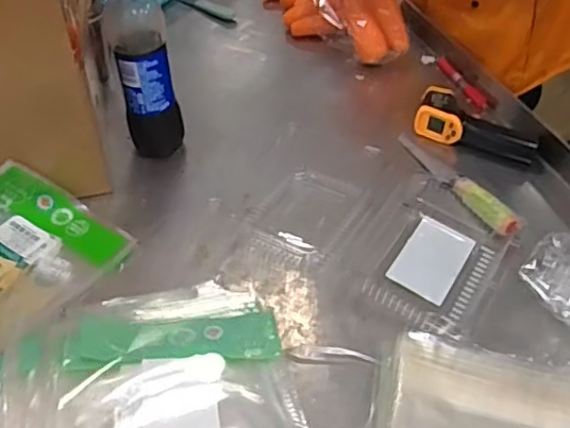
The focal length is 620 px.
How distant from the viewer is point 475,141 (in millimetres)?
783

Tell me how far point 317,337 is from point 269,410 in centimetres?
10.1

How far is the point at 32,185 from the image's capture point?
2.282 ft

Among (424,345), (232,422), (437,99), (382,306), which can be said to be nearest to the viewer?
(232,422)

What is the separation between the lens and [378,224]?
0.677 meters

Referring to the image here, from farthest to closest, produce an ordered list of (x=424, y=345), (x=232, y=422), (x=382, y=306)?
(x=382, y=306) → (x=424, y=345) → (x=232, y=422)

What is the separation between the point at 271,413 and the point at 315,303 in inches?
5.55

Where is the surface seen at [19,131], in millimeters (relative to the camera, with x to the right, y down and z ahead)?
(-326, -102, 749)

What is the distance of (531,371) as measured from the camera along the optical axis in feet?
1.793

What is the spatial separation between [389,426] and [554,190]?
0.382m

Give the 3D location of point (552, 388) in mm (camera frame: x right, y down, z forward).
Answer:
(224, 146, 534)

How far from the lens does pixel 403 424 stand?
0.501 metres

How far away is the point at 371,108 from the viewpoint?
959mm

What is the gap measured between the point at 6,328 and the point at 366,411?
0.339 m

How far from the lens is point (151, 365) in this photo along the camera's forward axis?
1.735 ft

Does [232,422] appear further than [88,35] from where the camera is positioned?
No

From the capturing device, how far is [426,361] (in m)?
0.536

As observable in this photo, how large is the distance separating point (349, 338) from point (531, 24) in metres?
0.610

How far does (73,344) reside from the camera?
0.533 metres

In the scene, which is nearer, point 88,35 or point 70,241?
point 70,241

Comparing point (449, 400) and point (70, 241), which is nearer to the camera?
point (449, 400)

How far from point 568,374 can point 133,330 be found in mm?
379

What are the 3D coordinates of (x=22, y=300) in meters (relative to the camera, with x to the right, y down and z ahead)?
(-0.262, 0.086, 0.614)
